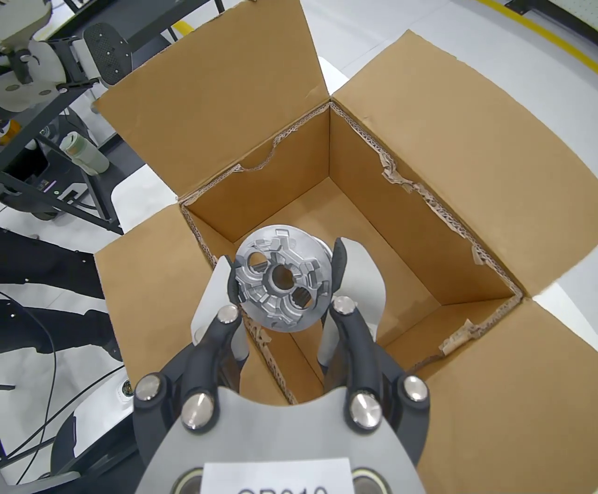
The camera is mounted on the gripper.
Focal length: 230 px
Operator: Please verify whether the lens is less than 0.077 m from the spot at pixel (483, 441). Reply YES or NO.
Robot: NO
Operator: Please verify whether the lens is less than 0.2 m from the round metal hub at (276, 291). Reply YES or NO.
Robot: YES
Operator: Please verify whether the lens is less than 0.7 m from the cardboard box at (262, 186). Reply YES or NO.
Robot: YES
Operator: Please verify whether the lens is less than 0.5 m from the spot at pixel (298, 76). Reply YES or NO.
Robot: YES
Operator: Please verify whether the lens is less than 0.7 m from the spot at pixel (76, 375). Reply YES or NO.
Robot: NO
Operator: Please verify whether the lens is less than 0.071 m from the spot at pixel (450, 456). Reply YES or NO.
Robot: NO
